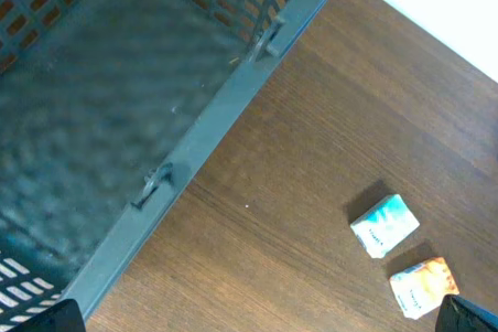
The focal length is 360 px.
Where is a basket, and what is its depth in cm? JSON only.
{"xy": [84, 89], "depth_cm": 42.4}
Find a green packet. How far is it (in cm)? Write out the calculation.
Pixel: (388, 222)
Edge pixels: (362, 244), (408, 208)
Size in pixels = √((408 − 362)² + (244 − 208)²) = 58 px
Physical size ≈ 7.7 cm
Distance = focal length × physical size ÷ size in pixels = 360 × 7.7 ÷ 58 = 47.8 cm
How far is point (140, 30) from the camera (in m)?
0.447
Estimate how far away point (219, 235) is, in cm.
45.1
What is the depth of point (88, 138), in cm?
41.7
